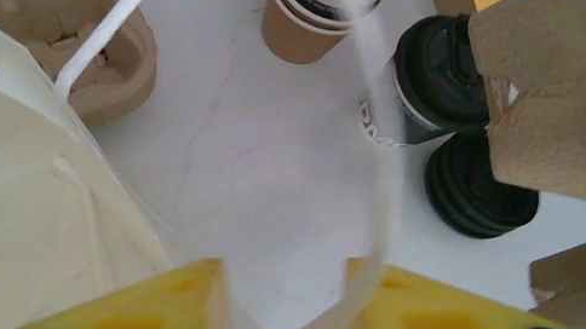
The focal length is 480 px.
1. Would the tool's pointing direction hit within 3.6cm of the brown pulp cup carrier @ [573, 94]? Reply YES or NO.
NO
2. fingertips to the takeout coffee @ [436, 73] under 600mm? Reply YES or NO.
YES
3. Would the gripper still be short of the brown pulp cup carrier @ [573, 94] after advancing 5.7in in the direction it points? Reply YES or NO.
NO
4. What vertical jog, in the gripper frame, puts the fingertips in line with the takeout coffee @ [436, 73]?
4.7cm down
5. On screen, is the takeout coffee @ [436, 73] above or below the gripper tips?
above
